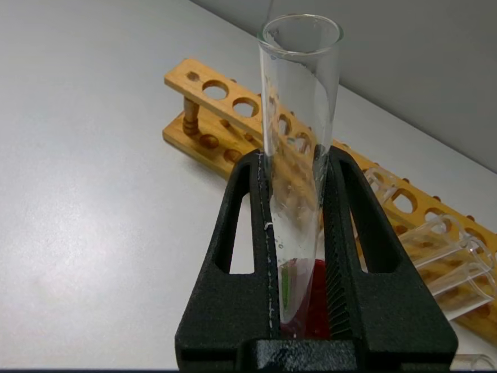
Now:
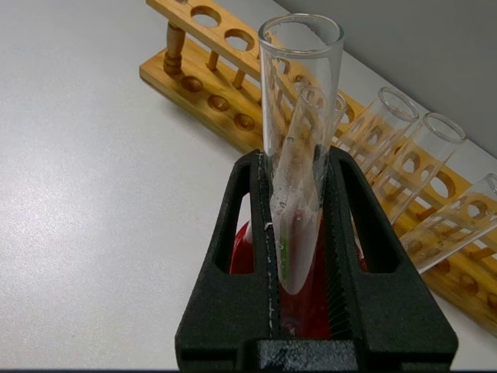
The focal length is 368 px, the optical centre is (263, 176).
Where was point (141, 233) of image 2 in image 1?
[174, 282]
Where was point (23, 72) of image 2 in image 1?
[66, 147]
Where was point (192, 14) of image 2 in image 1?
[203, 88]
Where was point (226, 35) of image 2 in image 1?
[234, 104]
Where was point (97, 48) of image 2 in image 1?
[124, 117]
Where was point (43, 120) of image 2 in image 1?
[84, 188]
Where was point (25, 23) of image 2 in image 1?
[64, 103]
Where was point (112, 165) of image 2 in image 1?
[145, 223]
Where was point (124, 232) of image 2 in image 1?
[159, 282]
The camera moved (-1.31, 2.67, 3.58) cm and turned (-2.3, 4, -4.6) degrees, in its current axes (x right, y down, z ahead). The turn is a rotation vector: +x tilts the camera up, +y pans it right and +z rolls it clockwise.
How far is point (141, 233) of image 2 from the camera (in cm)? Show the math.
In image 1: (174, 282)
Lens distortion: small
Corrected for the turn = (174, 282) rotated by (2.3, -4, 4.6) degrees = (140, 260)
Parallax in y = 260 - 233 = 27 px
Pixels from centre = 260 - 176 = 84 px
Depth = (focal length · move down - pixels from centre · move ahead) / parallax = (368 · 2.67 - 84 · 3.58) / 27 = (982.56 - 300.72) / 27 = 681.84 / 27 = 25.3 cm
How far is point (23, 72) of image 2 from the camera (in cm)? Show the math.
In image 1: (66, 147)
Lens distortion: small
Corrected for the turn = (66, 147) rotated by (2.3, -4, 4.6) degrees = (34, 113)
Parallax in y = 113 - 72 = 41 px
Pixels from centre = 113 - 176 = -63 px
Depth = (focal length · move down - pixels from centre · move ahead) / parallax = (368 · 2.67 - (-63) · 3.58) / 41 = (982.56 - (-225.54)) / 41 = 1208.1 / 41 = 29.5 cm
